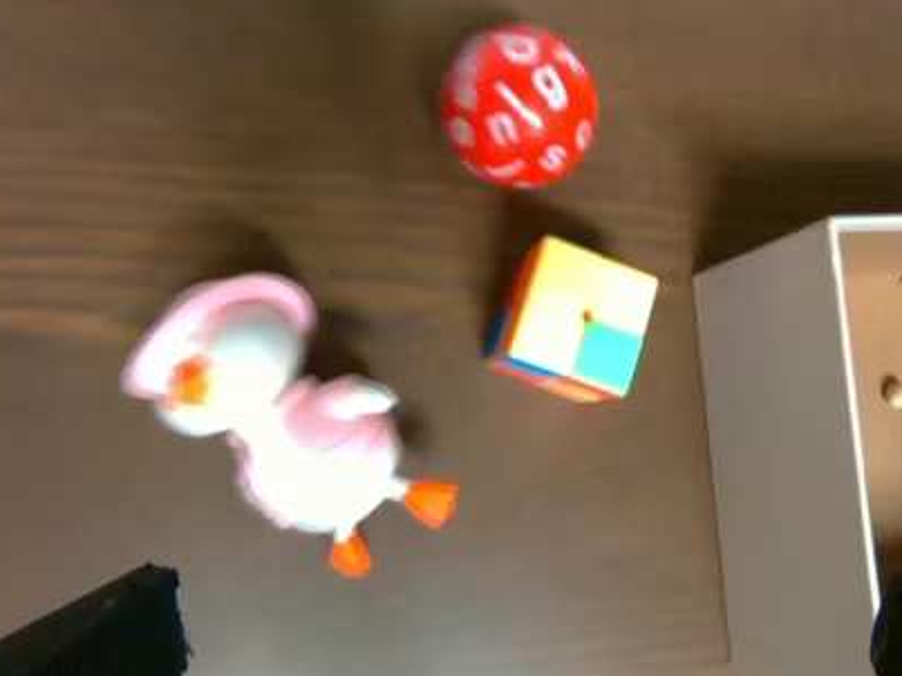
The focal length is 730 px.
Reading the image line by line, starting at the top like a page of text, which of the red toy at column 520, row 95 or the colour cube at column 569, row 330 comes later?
the colour cube
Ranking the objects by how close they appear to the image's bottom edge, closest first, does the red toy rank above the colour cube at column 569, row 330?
no
